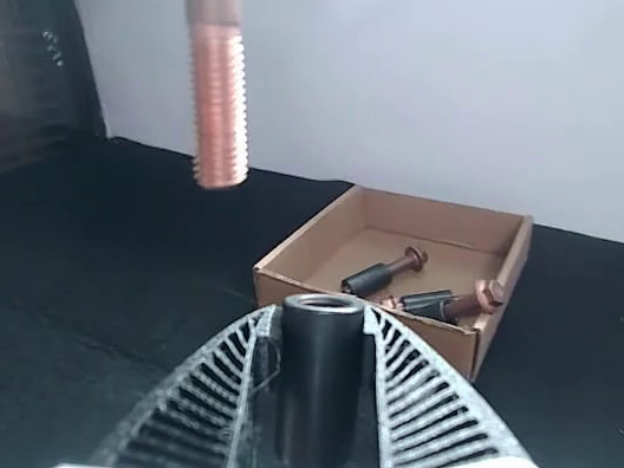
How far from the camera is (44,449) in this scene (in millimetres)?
276

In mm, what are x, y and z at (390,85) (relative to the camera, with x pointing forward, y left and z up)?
(482, -71, 135)

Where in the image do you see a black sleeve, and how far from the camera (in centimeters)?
(324, 377), 11.8 centimeters

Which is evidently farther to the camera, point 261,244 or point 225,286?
point 261,244

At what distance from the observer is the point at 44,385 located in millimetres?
315

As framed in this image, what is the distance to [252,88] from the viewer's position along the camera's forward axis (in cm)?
56.9

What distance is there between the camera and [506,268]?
12.99 inches

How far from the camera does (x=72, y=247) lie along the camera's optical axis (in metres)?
0.456

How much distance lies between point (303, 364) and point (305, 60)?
0.447 metres

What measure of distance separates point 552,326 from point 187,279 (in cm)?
26.0

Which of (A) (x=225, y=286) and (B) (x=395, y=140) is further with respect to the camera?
(B) (x=395, y=140)

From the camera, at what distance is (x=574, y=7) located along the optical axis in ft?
1.236

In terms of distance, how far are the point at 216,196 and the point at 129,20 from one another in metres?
0.249

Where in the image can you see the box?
[504,281]

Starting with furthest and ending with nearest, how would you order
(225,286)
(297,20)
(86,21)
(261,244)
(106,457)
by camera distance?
1. (86,21)
2. (297,20)
3. (261,244)
4. (225,286)
5. (106,457)

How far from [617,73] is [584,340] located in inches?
7.88

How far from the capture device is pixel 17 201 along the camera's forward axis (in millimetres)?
541

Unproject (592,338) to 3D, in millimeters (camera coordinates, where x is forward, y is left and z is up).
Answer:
(325, -177, -66)

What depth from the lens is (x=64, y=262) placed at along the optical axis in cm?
43.5
